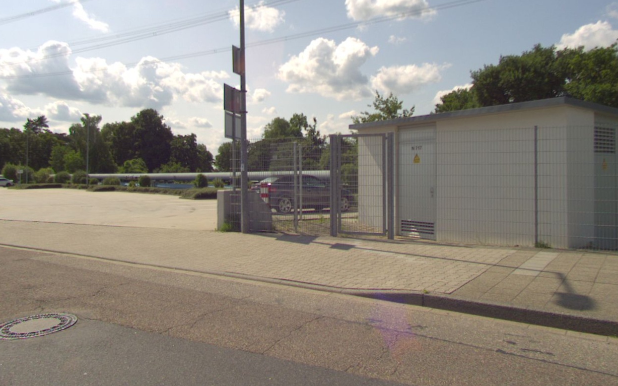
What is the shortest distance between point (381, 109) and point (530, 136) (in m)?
33.7

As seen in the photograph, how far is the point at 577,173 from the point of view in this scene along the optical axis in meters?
9.69

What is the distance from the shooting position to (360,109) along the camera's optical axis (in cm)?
4498

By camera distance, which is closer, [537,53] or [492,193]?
[492,193]

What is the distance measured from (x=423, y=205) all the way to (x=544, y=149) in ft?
11.3

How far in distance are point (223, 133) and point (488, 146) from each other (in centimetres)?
570

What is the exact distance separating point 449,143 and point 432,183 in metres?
1.04

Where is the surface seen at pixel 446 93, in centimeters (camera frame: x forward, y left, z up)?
(8105, -2176, 1564)

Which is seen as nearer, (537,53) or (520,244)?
(520,244)

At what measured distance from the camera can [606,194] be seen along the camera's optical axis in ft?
34.4

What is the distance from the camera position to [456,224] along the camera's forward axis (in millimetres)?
11417

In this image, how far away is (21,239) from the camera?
10.5m

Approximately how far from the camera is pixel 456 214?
11.4 meters

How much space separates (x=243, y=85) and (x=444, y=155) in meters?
4.81

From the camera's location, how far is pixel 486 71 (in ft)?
197

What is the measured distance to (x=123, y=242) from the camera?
9733mm

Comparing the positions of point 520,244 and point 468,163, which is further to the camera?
point 468,163

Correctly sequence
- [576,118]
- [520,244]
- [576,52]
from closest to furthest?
[520,244]
[576,118]
[576,52]

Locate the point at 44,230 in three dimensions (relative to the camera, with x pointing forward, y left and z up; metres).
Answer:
(11.83, 6.55, -0.91)

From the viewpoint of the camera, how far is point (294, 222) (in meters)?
13.2

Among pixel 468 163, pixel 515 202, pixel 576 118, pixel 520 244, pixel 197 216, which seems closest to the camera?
pixel 520 244

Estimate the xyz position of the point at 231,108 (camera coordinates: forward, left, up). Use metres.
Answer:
(11.44, 1.84, 1.93)

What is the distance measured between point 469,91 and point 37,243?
73327 mm
